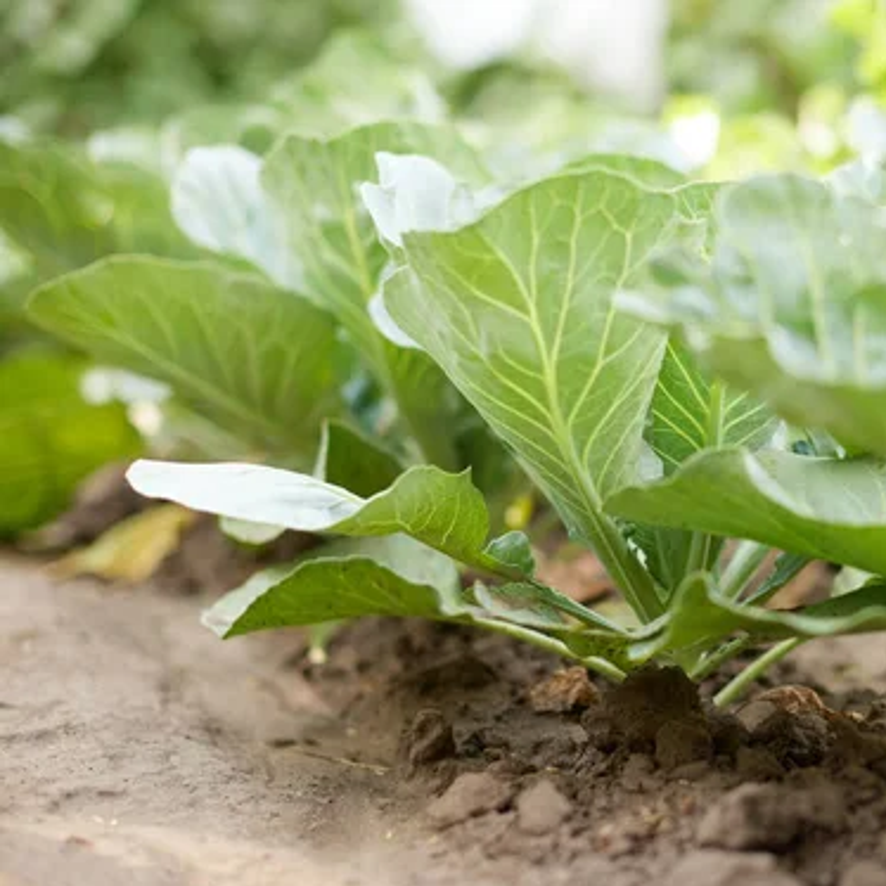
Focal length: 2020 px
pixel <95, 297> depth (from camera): 111.1 cm.
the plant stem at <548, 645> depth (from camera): 96.4 cm.
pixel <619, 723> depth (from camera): 93.2 cm.
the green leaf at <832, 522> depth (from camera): 79.7 cm.
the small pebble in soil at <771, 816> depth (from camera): 80.0 cm.
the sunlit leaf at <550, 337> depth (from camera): 88.4 cm.
